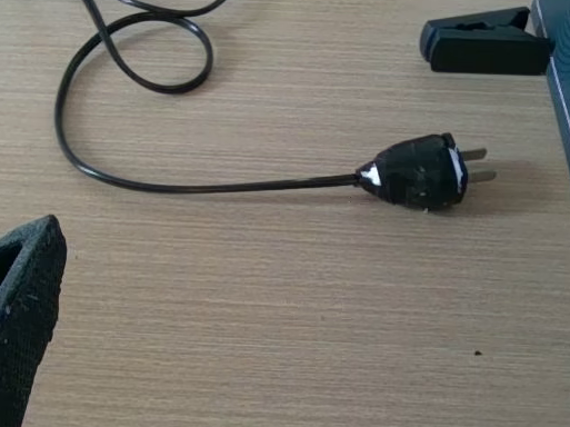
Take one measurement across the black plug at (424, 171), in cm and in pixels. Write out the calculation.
Actual size ~ 2.9 cm
Endpoints: (417, 138), (433, 208)
Size in the image = sqrt((433 - 417)**2 + (208 - 138)**2) = 72 px
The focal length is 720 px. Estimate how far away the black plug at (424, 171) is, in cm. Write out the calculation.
Distance = focal length * actual size / size in the image = 720 * 2.9 / 72 = 29.0 cm
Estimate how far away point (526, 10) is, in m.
0.356
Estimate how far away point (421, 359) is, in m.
0.259
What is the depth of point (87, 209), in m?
0.305
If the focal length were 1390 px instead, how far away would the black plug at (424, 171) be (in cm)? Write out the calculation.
Distance = focal length * actual size / size in the image = 1390 * 2.9 / 72 = 56.0 cm
